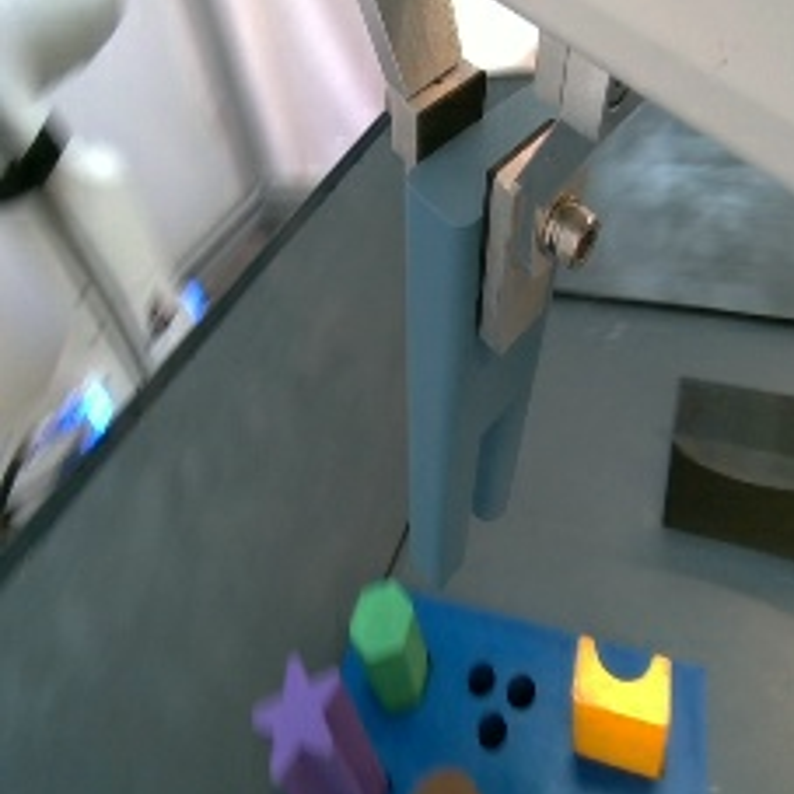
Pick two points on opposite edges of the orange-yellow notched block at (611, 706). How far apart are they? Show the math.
Physical span ≈ 4.8 cm
Endpoints: (573, 701), (670, 715)
Span in pixels = √((670 - 573)² + (715 - 701)²) = 98 px
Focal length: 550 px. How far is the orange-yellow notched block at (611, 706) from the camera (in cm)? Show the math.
Distance from the camera = focal length × physical span / span in pixels = 550 × 4.8 / 98 = 26.9 cm
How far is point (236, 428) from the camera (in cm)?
42.8
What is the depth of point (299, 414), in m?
0.46
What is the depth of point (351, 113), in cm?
94.0
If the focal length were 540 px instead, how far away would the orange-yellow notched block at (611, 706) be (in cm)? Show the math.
Distance from the camera = focal length × physical span / span in pixels = 540 × 4.8 / 98 = 26.4 cm
